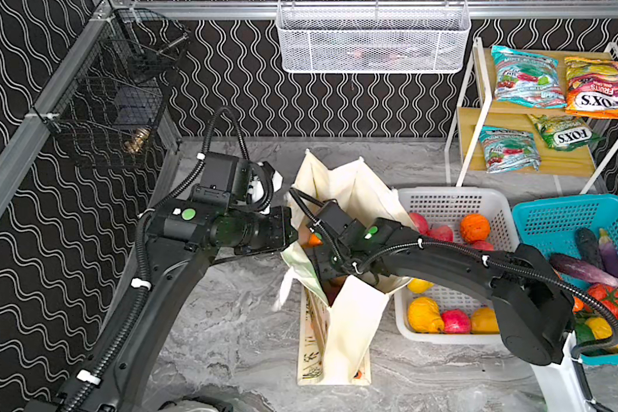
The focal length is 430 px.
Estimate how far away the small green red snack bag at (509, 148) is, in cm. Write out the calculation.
Real size ≈ 11.3 cm
Opposite edges: (483, 150), (535, 146)
Size in the image = √((535 - 483)² + (150 - 146)²) = 52 px
Depth = focal length · real size / size in the image = 430 · 11.3 / 52 = 93.4 cm
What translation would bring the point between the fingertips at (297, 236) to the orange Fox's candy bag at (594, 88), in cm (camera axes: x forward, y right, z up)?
4.8, 54.5, 27.0
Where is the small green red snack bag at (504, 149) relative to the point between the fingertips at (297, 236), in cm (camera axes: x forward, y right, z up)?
17.5, 42.1, 16.7
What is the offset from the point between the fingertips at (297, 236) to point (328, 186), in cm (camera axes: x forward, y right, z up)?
7.9, 4.8, 8.7
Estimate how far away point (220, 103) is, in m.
1.18
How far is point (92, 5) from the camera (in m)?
0.91
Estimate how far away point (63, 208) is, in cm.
80.8
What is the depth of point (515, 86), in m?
0.81
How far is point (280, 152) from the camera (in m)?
1.21
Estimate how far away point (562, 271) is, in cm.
95.0
